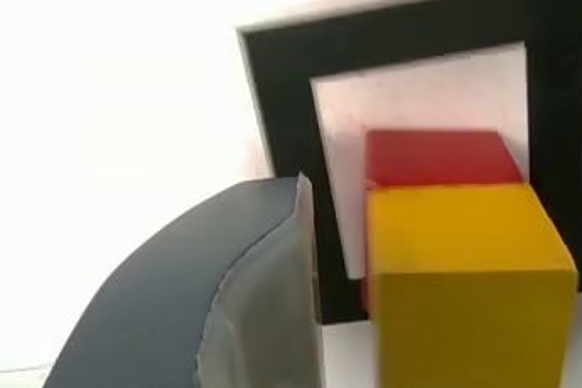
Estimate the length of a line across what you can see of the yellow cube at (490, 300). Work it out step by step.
Real span ≈ 4.1 cm
Opposite edges: (371, 305), (573, 298)
Span in the image = √((573 - 371)² + (305 - 298)²) = 202 px
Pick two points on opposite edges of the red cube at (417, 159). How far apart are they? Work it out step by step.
Real span ≈ 4.0 cm
Opposite edges: (365, 166), (504, 148)
Span in the image = √((504 - 365)² + (166 - 148)²) = 140 px
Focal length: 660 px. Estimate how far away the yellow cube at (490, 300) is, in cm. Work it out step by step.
Distance = focal length × real span / span in the image = 660 × 4.1 / 202 = 13.4 cm
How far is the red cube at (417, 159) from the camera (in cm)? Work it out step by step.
Distance = focal length × real span / span in the image = 660 × 4.0 / 140 = 18.9 cm
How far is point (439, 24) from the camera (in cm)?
18.5
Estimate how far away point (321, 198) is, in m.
0.213
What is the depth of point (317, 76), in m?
0.194
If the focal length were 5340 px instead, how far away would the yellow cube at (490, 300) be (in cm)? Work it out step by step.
Distance = focal length × real span / span in the image = 5340 × 4.1 / 202 = 108.4 cm
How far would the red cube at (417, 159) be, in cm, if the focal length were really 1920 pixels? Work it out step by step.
Distance = focal length × real span / span in the image = 1920 × 4.0 / 140 = 54.9 cm
